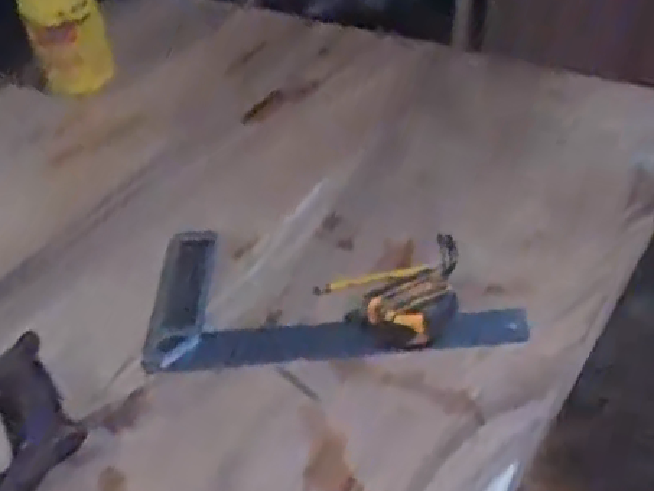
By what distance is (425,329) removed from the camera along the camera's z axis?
2.344 ft

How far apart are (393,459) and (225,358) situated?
0.195 meters

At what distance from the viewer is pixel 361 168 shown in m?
1.298

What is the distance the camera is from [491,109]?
1.096 m

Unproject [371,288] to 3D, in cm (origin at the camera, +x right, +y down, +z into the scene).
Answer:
(4.4, 4.2, 79.5)

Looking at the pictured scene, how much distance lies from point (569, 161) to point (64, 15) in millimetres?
708

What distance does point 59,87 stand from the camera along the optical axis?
1.203 metres

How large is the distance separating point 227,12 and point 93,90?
0.242 metres

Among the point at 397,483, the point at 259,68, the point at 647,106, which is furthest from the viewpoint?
the point at 259,68

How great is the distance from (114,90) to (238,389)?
687mm

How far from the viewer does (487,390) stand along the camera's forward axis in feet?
2.226

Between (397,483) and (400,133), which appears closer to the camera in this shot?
(397,483)

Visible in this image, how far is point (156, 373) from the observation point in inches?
29.98

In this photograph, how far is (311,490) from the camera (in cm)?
64.0

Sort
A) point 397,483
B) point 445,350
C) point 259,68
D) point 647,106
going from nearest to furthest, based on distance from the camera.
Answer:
point 397,483 → point 445,350 → point 647,106 → point 259,68

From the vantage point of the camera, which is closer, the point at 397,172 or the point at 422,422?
the point at 422,422

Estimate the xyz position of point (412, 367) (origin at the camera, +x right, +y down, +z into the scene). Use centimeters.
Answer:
(7.5, 10.7, 71.3)

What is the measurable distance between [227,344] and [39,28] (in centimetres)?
59.6

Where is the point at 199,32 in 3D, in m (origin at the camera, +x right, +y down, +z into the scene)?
(-0.200, -0.338, 1.322)

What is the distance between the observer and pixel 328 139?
1277mm

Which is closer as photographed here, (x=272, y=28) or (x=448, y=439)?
(x=448, y=439)

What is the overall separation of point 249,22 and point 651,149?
63.1 cm

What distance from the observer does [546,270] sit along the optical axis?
2.679ft
